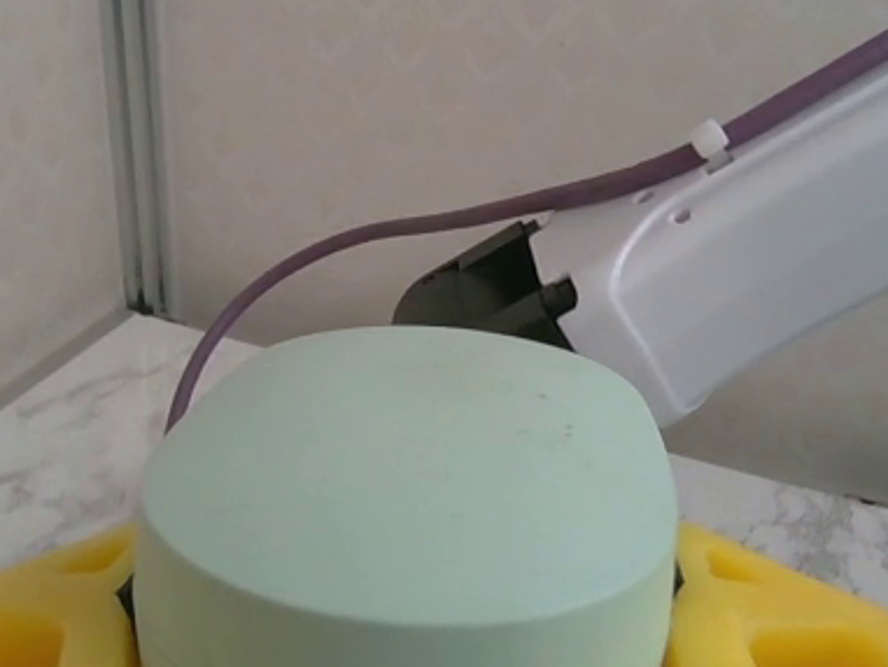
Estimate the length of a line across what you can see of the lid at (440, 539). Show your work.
Real span ≈ 3.9 cm
Opposite edges: (143, 516), (673, 557)
Span in pixels = √((673 − 143)² + (557 − 516)²) = 532 px
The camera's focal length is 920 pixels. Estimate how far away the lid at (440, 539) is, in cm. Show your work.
Depth = focal length × real span / span in pixels = 920 × 3.9 / 532 = 6.7 cm
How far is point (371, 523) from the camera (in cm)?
6.6
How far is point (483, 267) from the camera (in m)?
0.290
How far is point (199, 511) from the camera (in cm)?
6.8
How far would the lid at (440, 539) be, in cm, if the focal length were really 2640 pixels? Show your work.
Depth = focal length × real span / span in pixels = 2640 × 3.9 / 532 = 19.4 cm
